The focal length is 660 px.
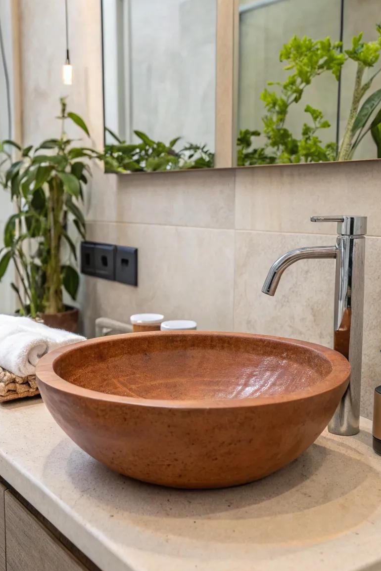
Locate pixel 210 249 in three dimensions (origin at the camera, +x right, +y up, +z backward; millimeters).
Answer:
(41, 76, -1393)

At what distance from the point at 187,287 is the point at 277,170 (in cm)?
39

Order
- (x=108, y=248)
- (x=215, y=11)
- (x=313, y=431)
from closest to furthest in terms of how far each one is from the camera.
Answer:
(x=313, y=431)
(x=215, y=11)
(x=108, y=248)

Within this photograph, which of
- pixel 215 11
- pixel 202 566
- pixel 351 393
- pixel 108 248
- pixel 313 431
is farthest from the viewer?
pixel 108 248

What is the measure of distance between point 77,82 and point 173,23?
47 cm

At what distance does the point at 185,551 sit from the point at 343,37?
0.80 m

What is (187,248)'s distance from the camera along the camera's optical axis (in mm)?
1464

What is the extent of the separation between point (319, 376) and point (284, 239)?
38 cm

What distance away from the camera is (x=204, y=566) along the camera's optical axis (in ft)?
2.00

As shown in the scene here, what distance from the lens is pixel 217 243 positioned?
1.37 meters

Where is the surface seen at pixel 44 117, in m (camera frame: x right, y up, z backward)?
(-0.45, 0.52, -2.03)

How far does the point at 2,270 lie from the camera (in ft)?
6.07

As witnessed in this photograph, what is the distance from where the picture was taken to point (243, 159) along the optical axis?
126 centimetres

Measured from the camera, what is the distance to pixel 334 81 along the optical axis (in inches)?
41.9

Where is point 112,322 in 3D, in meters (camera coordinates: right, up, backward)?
(-0.19, -0.09, -1.62)

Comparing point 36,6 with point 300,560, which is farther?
point 36,6

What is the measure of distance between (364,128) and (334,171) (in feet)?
0.28

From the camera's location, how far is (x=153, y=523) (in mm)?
685

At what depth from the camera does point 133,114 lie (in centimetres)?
159

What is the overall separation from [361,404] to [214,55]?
73 cm

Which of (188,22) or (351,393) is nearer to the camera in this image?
(351,393)

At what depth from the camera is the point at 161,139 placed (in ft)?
4.95
